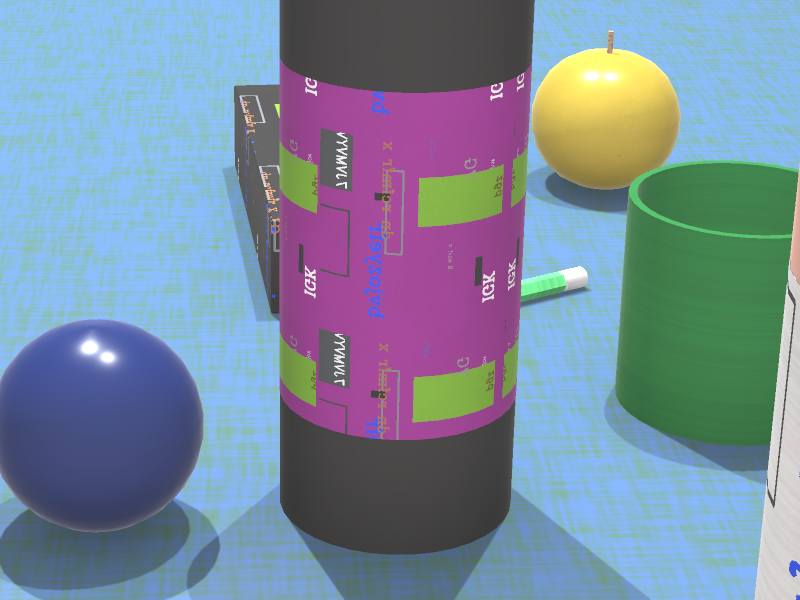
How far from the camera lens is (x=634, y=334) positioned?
2.367 ft

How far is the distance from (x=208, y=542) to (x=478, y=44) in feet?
0.59

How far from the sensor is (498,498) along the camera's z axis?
650 millimetres

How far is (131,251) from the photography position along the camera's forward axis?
0.87m

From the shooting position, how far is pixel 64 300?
818mm

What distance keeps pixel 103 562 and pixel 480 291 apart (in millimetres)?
144

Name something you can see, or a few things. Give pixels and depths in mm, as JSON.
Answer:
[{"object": "ball", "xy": [98, 425], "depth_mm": 607}]

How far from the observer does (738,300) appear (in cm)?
69.0

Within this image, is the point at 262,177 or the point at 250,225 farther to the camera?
the point at 250,225

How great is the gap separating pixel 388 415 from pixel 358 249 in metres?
0.05

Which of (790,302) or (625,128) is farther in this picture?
(625,128)

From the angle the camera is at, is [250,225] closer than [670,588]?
No

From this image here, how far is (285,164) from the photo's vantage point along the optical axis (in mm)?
612

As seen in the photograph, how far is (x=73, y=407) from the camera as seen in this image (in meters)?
0.61

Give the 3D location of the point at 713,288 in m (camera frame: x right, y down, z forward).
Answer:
(0.106, -0.004, 0.691)

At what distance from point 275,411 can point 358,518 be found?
104 mm

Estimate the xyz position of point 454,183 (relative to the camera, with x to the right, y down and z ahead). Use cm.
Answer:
(1.6, -3.4, 59.2)

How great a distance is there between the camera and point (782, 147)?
101.9cm
